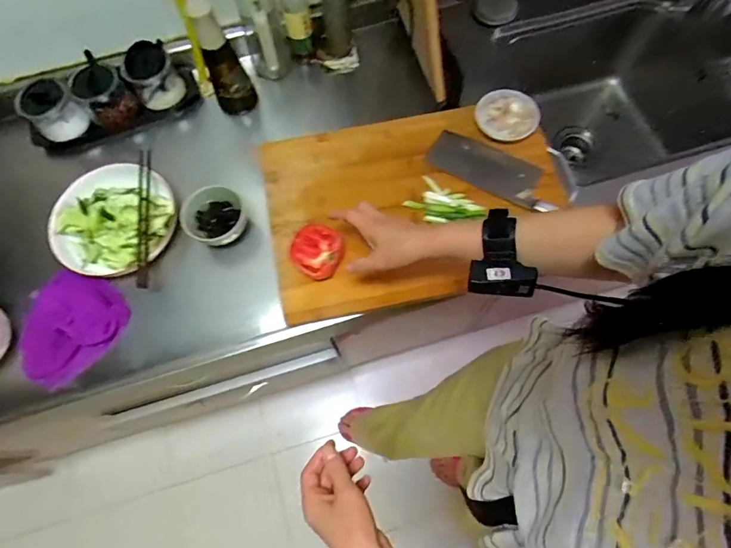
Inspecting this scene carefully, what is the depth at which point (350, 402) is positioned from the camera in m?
1.466

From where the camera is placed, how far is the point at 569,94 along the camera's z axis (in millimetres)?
1026

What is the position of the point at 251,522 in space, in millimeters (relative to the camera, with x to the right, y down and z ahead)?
(-330, 718, 1268)

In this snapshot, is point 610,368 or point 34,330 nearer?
point 610,368

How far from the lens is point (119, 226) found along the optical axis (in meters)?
0.693

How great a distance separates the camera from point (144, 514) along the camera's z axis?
132.9cm

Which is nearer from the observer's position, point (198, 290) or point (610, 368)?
point (610, 368)

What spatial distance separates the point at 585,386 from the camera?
12.40 inches

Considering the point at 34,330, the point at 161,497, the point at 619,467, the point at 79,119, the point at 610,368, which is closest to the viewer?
the point at 619,467

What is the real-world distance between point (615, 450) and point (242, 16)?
2.651 ft

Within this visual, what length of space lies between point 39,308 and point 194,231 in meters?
0.238

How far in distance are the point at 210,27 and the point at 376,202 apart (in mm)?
365

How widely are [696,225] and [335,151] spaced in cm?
54.9

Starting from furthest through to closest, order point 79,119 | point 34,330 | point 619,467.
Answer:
point 79,119 → point 34,330 → point 619,467

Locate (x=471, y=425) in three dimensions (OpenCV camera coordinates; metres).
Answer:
(0.163, 0.233, 0.675)

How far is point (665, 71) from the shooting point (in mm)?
1051

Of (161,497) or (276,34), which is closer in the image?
(276,34)

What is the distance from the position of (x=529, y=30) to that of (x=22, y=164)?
1015 mm

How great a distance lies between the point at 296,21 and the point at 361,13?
0.180 m

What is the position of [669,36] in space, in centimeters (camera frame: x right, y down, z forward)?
(66.0, -51.6, 95.2)

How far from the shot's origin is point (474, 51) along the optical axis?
0.979 m

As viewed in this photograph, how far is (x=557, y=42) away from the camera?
3.122ft

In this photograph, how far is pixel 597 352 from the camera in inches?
12.29
